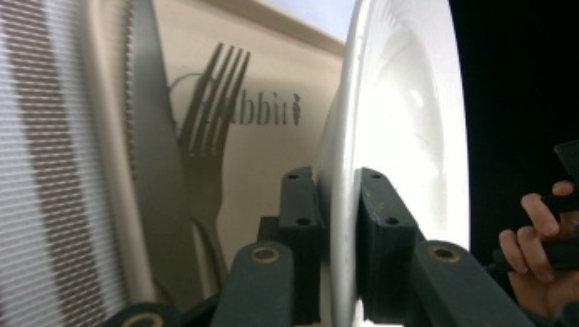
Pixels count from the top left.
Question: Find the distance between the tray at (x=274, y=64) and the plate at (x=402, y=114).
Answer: 0.075 meters

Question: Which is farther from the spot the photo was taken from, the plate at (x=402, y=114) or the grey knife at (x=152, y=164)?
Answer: The plate

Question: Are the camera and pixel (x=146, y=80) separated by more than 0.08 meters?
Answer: Yes

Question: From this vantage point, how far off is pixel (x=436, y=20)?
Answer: 0.181 meters

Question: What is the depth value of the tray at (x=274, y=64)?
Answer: 0.199 meters

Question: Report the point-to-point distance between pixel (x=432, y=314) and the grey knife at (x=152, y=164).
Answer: 0.096 meters

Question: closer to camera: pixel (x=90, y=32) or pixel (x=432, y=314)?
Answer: Pixel (x=432, y=314)

